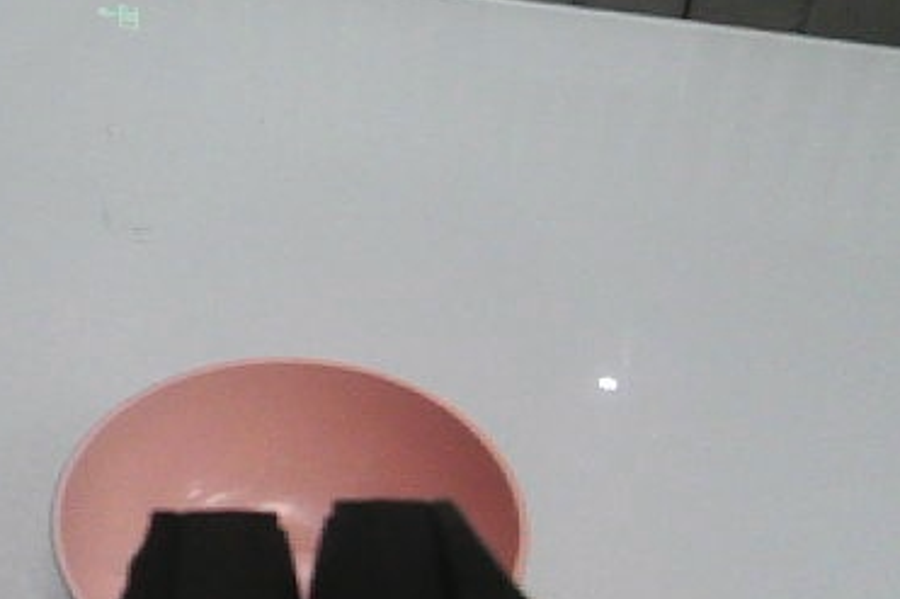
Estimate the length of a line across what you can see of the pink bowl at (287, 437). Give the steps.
Physical span ≈ 13.5 cm
Edges: (57, 508), (495, 452)
Apparent span = √((495 - 57)² + (508 - 452)²) = 442 px
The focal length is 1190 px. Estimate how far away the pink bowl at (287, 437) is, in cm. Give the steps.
Depth = focal length · physical span / apparent span = 1190 · 13.5 / 442 = 36.3 cm
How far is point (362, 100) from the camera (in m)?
0.72
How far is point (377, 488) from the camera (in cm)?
39.6
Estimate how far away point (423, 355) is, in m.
0.51
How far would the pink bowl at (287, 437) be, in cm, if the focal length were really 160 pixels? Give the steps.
Depth = focal length · physical span / apparent span = 160 · 13.5 / 442 = 4.9 cm
